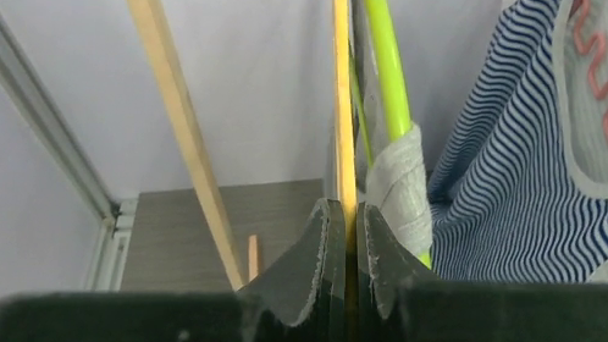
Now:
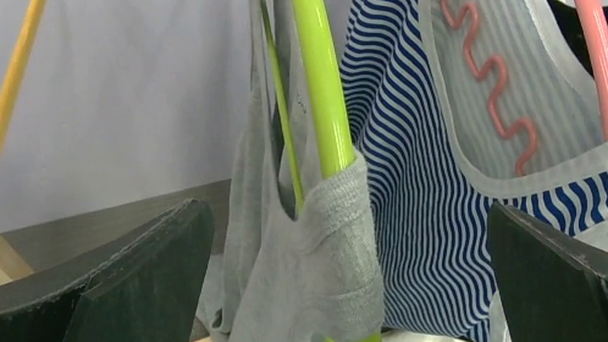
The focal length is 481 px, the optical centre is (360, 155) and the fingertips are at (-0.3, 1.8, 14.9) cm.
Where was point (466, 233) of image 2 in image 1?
[568, 230]
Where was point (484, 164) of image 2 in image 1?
[592, 171]
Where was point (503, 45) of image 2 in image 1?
out of view
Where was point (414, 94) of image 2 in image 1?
[538, 110]
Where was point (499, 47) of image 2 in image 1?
out of view
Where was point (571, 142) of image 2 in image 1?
out of view
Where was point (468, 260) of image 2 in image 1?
[565, 253]
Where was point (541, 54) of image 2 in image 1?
out of view
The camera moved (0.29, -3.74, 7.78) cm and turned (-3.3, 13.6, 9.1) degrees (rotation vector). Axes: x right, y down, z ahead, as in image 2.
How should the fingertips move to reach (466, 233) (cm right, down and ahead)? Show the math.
Same point in image 1: (568, 230)
Lens distortion: small
Corrected for the turn = (568, 230) rotated by (3.3, -13.6, -9.1) degrees = (449, 175)
Disparity in y = 175 - 233 = -58 px
Pixels from centre = 175 - 155 = 20 px
Depth = (focal length * move down - pixels from centre * move ahead) / disparity = (481 * (-3.74) - 20 * 7.78) / (-58) = (-1798.94 - 155.6) / (-58) = -1954.54 / (-58) = 33.7 cm
Right of the camera = (x - centre x) * depth / focal length = (466 - 360) * 33.7 / 481 = 7.4 cm
Down from the camera = (y - centre y) * depth / focal length = (233 - 155) * 33.7 / 481 = 5.5 cm
Offset = (right, down, depth) - fingertips = (7.4, 5.5, 33.7) - (-0.3, 1.8, 14.9) = (7.7, 3.7, 18.8) cm
If I closed now, would that point be between the fingertips? no
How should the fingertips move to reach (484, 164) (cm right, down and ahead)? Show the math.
Same point in image 1: (592, 171)
Lens distortion: small
Corrected for the turn = (592, 171) rotated by (3.3, -13.6, -9.1) degrees = (462, 118)
Disparity in y = 118 - 164 = -46 px
Pixels from centre = 118 - 155 = -37 px
Depth = (focal length * move down - pixels from centre * move ahead) / disparity = (481 * (-3.74) - (-37) * 7.78) / (-46) = (-1798.94 - (-287.86)) / (-46) = -1511.08 / (-46) = 32.8 cm
Right of the camera = (x - centre x) * depth / focal length = (484 - 360) * 32.8 / 481 = 8.5 cm
Down from the camera = (y - centre y) * depth / focal length = (164 - 155) * 32.8 / 481 = 0.6 cm
Offset = (right, down, depth) - fingertips = (8.5, 0.6, 32.8) - (-0.3, 1.8, 14.9) = (8.8, -1.2, 17.9) cm
If I closed now, would that point be between the fingertips? no
